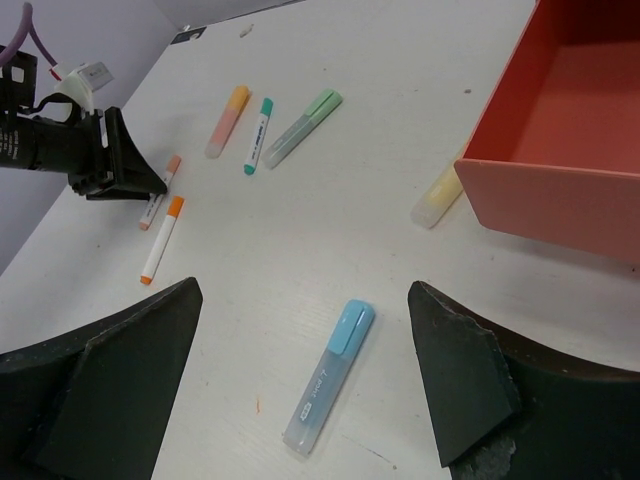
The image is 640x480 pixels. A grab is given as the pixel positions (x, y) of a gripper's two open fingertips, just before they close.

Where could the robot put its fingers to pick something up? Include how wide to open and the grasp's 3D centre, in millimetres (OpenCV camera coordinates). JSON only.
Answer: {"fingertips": [[283, 127], [338, 120]], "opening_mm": 79, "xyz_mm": [-13, -143, 461]}

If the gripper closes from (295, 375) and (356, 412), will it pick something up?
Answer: Yes

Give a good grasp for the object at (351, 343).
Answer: [[310, 361], [356, 386]]

